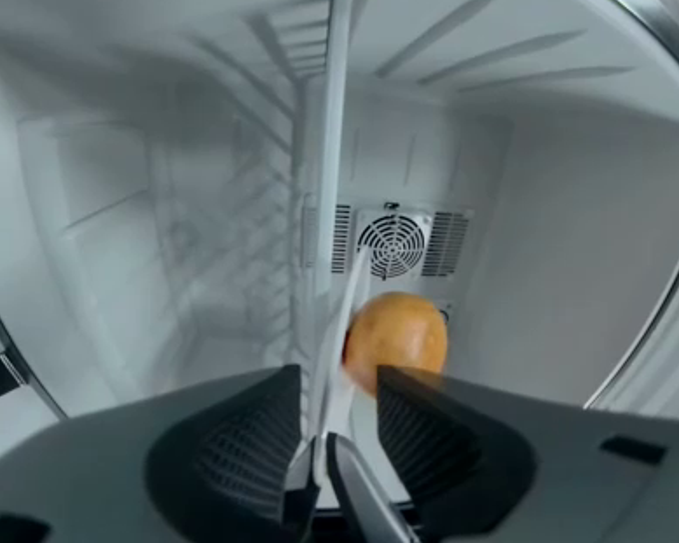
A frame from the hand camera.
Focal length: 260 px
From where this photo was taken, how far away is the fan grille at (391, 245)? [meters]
Around 0.301 m.

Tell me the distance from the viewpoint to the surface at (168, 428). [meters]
Around 0.056 m.

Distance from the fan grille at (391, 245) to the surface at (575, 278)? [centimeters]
Around 19.2 cm.

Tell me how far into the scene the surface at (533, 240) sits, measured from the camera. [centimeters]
Around 23.9 cm.

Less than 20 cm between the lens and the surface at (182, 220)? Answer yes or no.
No.

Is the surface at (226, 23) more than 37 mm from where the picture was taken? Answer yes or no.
Yes.

